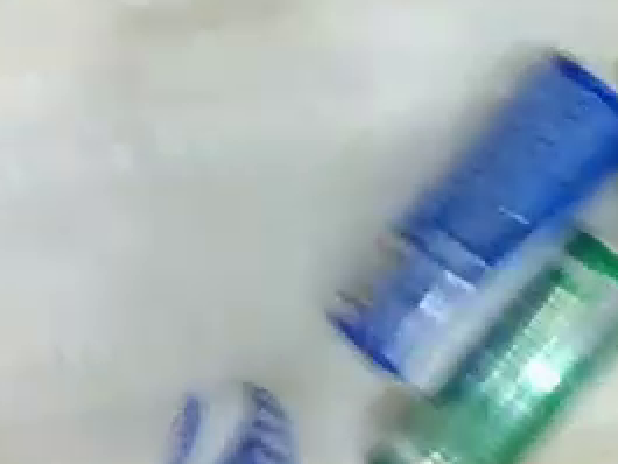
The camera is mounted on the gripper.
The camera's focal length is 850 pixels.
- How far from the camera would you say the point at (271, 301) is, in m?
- 0.338 m
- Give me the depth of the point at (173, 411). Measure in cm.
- 34.4 cm
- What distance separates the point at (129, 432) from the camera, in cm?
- 34.5 cm
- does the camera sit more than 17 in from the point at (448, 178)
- No
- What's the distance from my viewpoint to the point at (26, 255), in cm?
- 32.8 cm
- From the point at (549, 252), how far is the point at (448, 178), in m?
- 0.046 m
